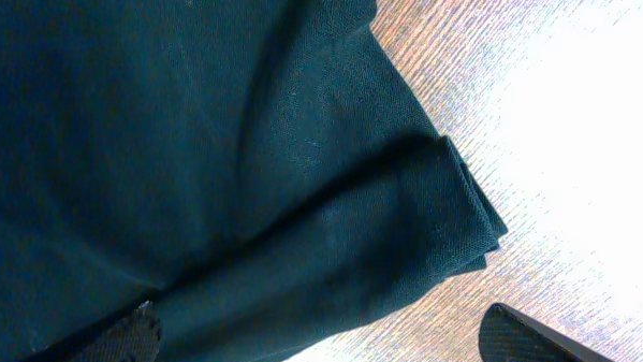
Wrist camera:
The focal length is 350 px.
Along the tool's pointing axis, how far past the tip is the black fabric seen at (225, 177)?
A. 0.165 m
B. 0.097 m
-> B. 0.097 m
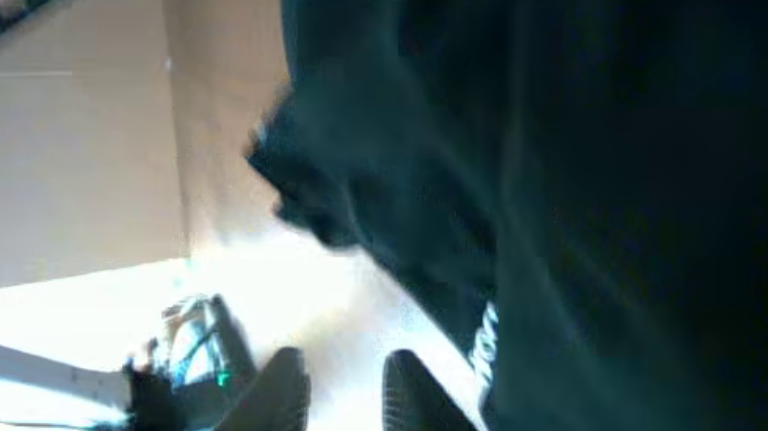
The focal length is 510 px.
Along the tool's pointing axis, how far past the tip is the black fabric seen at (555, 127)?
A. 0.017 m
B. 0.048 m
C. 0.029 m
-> C. 0.029 m
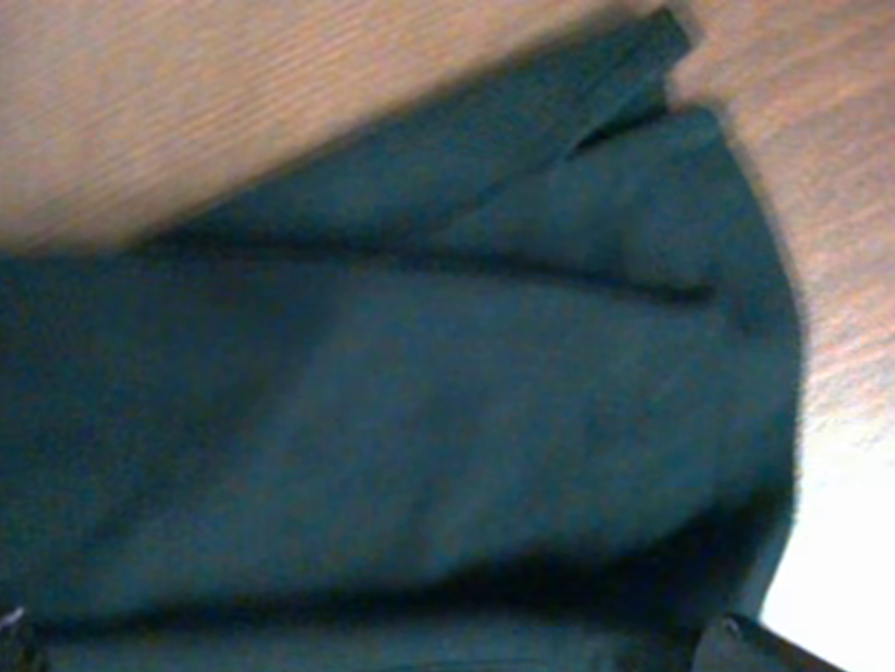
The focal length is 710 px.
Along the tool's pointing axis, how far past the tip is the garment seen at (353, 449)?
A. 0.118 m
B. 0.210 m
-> A. 0.118 m
